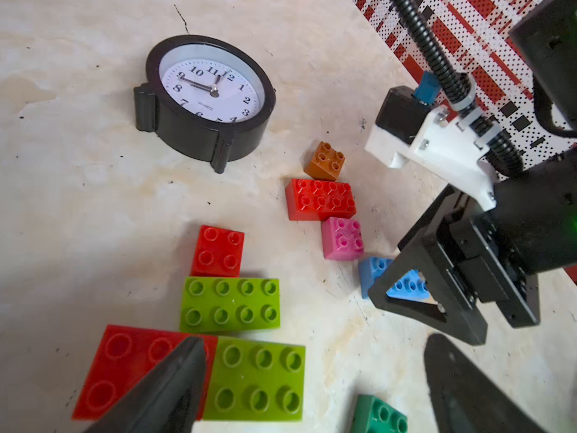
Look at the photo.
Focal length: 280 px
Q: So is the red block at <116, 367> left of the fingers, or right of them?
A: left
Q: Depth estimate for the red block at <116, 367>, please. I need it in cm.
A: 11.5
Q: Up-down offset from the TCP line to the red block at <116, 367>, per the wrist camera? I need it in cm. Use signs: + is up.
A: -2.4
